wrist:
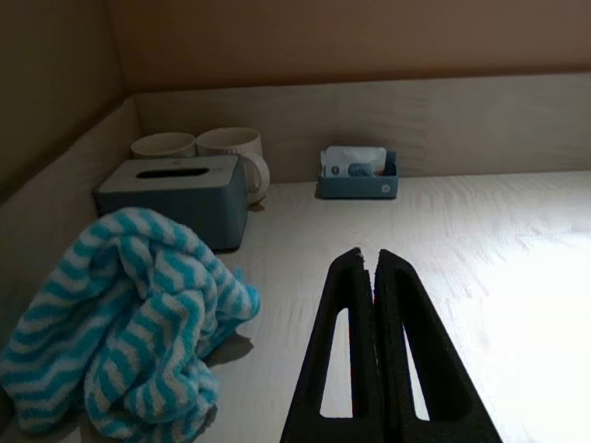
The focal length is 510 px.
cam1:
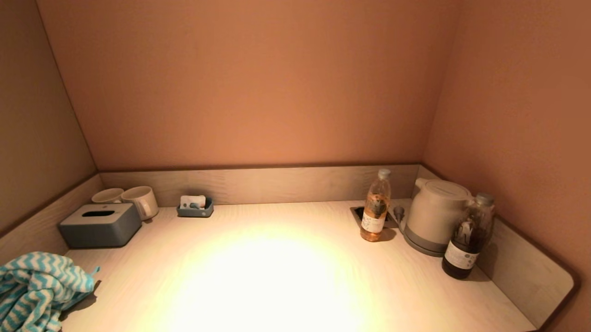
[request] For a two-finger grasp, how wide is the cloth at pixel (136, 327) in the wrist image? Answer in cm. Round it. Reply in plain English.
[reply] It's about 14 centimetres across.
